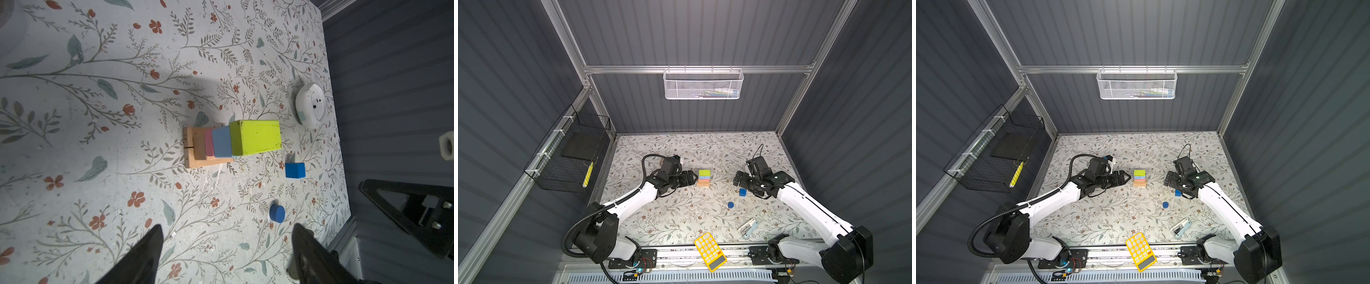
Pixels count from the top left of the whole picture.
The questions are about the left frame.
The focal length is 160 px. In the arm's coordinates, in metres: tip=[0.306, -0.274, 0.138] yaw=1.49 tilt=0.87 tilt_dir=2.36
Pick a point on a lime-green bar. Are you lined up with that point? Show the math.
Lime-green bar: at (255, 137)
Going straight down, the gripper lands at: (161, 202)
Error right in the picture: about 0.050 m
Error up in the picture: about 0.063 m
Picture right, in the arm's axes = (cos(yaw), sin(yaw)) = (cos(1.49), sin(1.49)) = (0.081, 0.997)
Picture up, in the arm's axes = (-sin(yaw), cos(yaw)) = (-0.997, 0.081)
Move = error right * picture right + error up * picture up = 0.050 * (0.081, 0.997) + 0.063 * (-0.997, 0.081) = (-0.059, 0.055) m
Goal = tip + move = (0.306, -0.274) + (-0.059, 0.055) = (0.247, -0.219) m
Length of the move = sqrt((-0.059)^2 + 0.055^2) = 0.081 m
Lined up (within 0.02 m)? 0.081 >= 0.02, so no
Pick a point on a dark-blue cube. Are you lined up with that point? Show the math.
Dark-blue cube: at (295, 169)
Going straight down, the gripper lands at: (161, 202)
Error right in the picture: about 0.262 m
Error up in the picture: about 0.035 m
Picture right, in the arm's axes = (cos(yaw), sin(yaw)) = (cos(1.49), sin(1.49)) = (0.081, 0.997)
Picture up, in the arm's axes = (-sin(yaw), cos(yaw)) = (-0.997, 0.081)
Move = error right * picture right + error up * picture up = 0.262 * (0.081, 0.997) + 0.035 * (-0.997, 0.081) = (-0.014, 0.264) m
Goal = tip + move = (0.306, -0.274) + (-0.014, 0.264) = (0.292, -0.010) m
Length of the move = sqrt((-0.014)^2 + 0.264^2) = 0.264 m
Lined up (within 0.02 m)? 0.264 >= 0.02, so no
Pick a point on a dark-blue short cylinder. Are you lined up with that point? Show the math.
Dark-blue short cylinder: at (276, 213)
Going straight down, the gripper lands at: (161, 202)
Error right in the picture: about 0.207 m
Error up in the picture: about -0.040 m
Picture right, in the arm's axes = (cos(yaw), sin(yaw)) = (cos(1.49), sin(1.49)) = (0.081, 0.997)
Picture up, in the arm's axes = (-sin(yaw), cos(yaw)) = (-0.997, 0.081)
Move = error right * picture right + error up * picture up = 0.207 * (0.081, 0.997) + (-0.040) * (-0.997, 0.081) = (0.057, 0.203) m
Goal = tip + move = (0.306, -0.274) + (0.057, 0.203) = (0.363, -0.071) m
Length of the move = sqrt(0.057^2 + 0.203^2) = 0.211 m
Lined up (within 0.02 m)? 0.211 >= 0.02, so no
